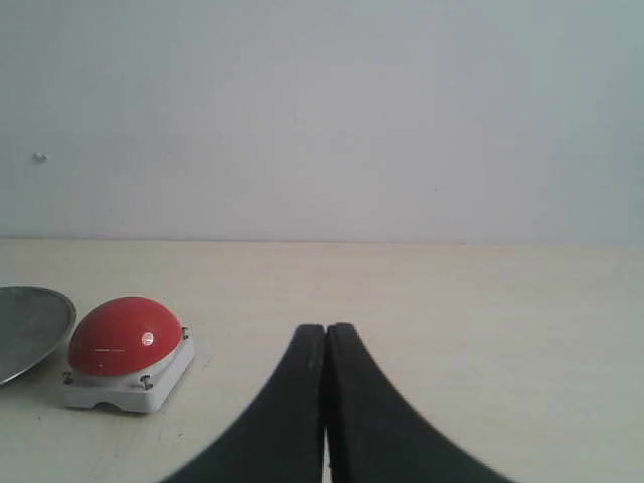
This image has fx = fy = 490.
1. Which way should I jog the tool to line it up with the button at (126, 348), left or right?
Left, that's it.
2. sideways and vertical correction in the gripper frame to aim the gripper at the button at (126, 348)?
Go 15.5 cm left and 16.2 cm down.
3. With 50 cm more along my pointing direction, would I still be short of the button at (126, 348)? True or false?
false
